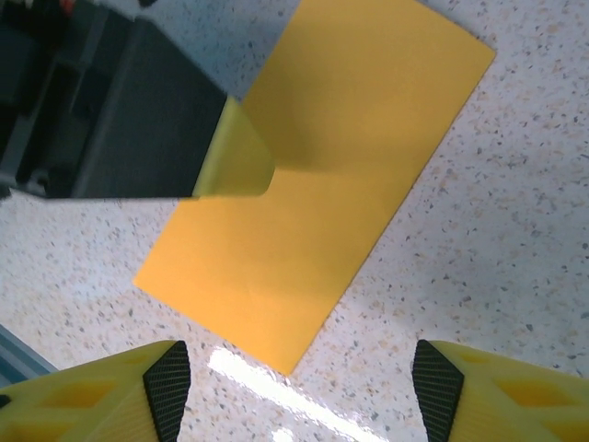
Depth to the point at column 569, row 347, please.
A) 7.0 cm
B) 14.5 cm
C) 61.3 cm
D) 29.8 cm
B) 14.5 cm

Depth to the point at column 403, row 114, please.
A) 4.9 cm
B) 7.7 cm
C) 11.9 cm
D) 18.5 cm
D) 18.5 cm

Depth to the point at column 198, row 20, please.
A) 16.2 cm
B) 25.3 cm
B) 25.3 cm

